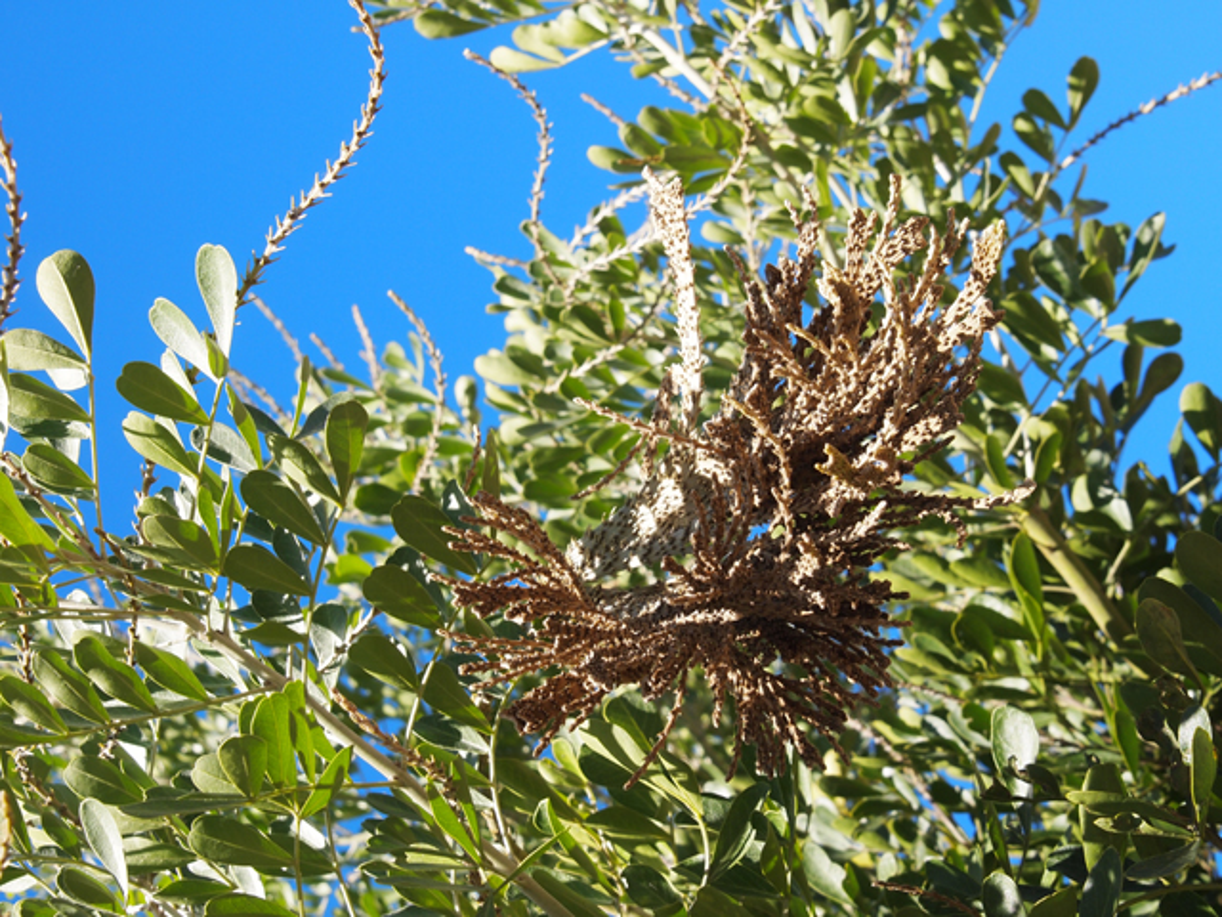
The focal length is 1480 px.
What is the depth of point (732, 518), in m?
0.364
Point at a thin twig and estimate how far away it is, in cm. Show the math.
Pixel: (543, 149)
Opposite edges: (512, 73), (554, 279)
Apparent size = √((554 − 512)² + (279 − 73)²) = 210 px
Real size ≈ 7.7 cm
Depth = focal length × real size / apparent size = 1480 × 7.7 / 210 = 54.3 cm
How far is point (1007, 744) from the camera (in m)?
0.405
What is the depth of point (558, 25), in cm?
63.7
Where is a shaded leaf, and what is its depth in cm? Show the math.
Pixel: (218, 291)
Opposite edges: (210, 245), (228, 354)
Apparent size = √((228 − 210)² + (354 − 245)²) = 110 px
Real size ≈ 2.7 cm
Depth = focal length × real size / apparent size = 1480 × 2.7 / 110 = 36.3 cm
